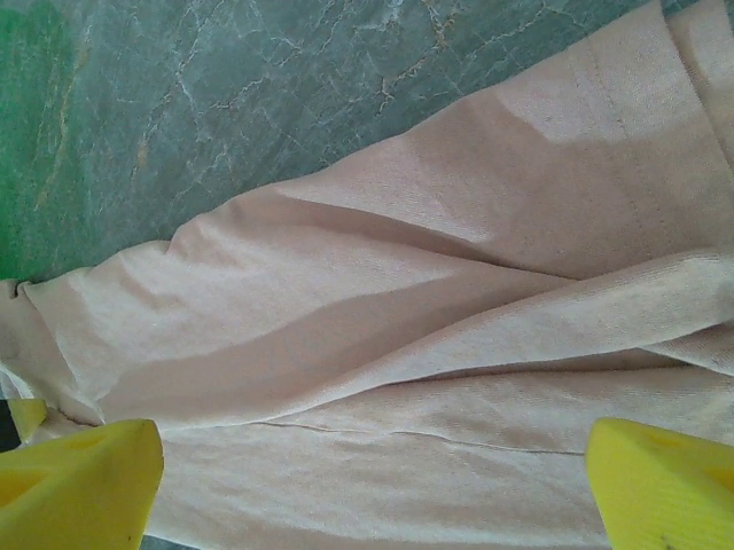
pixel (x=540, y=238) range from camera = 7 in
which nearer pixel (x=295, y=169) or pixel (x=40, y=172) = Pixel (x=295, y=169)
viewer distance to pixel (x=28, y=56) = 15 in
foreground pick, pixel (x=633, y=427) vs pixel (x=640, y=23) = Pixel (x=633, y=427)
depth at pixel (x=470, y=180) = 7 in
